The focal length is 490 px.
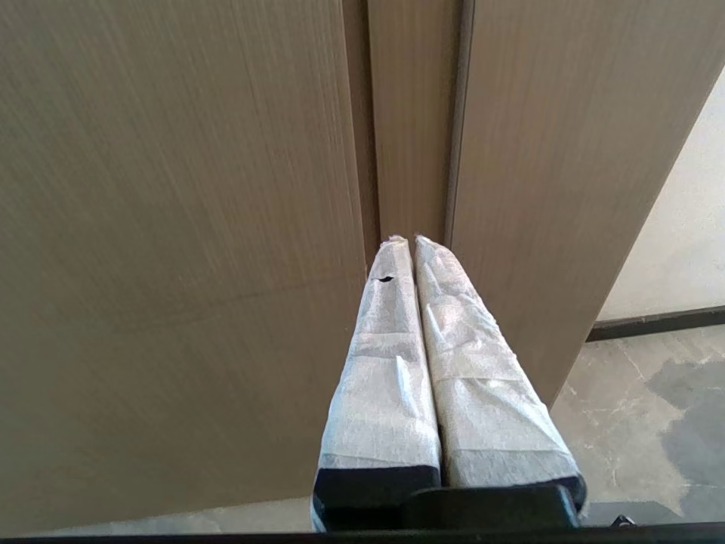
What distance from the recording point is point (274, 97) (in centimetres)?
26.8

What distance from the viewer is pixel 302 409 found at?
52.3cm

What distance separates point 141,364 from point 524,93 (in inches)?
14.93

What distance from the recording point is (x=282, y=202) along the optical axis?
32.0 cm

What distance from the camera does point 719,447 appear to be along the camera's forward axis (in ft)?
2.492

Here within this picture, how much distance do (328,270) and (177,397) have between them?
22.8cm

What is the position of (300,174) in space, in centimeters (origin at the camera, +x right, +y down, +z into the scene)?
(-3.8, -6.0, 30.6)

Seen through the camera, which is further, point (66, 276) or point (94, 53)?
point (66, 276)

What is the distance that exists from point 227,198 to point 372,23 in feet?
0.466

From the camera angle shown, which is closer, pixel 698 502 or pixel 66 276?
pixel 66 276

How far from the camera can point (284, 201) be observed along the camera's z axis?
31.9cm

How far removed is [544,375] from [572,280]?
198 mm

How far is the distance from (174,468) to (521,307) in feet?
1.490

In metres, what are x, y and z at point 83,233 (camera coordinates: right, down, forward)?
(-0.181, -0.025, 0.322)

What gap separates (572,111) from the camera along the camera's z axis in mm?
352

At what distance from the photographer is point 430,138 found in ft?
1.223

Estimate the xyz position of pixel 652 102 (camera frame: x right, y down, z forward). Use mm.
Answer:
(208, -122, 354)

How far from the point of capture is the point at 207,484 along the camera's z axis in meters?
0.651

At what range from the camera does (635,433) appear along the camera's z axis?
0.779 metres

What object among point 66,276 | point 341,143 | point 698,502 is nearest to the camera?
point 341,143

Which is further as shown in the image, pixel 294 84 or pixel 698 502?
pixel 698 502

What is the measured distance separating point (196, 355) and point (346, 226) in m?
0.195

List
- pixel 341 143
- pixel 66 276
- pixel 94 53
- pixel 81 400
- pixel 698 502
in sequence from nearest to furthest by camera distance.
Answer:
pixel 94 53, pixel 341 143, pixel 66 276, pixel 81 400, pixel 698 502
